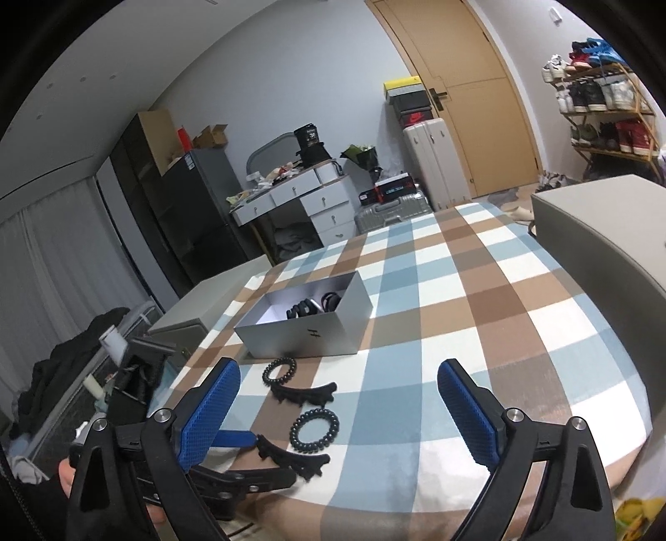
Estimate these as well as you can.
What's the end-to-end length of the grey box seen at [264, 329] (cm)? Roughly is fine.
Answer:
approx. 20 centimeters
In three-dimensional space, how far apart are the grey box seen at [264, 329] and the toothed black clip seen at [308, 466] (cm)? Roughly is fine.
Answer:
approx. 20 centimeters
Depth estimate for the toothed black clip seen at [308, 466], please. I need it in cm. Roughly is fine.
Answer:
approx. 18 centimeters
